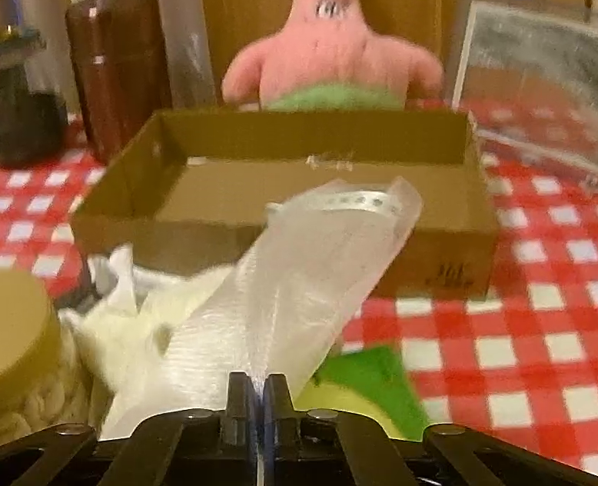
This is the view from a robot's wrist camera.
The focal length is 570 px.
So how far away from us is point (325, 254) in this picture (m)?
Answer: 0.174 meters.
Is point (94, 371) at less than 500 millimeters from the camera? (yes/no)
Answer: Yes.
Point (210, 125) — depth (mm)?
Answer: 606 millimeters.
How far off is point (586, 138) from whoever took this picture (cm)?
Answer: 52.7 centimeters.
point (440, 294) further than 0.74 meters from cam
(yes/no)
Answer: No.
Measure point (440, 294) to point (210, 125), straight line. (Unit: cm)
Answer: 31.5 centimeters.
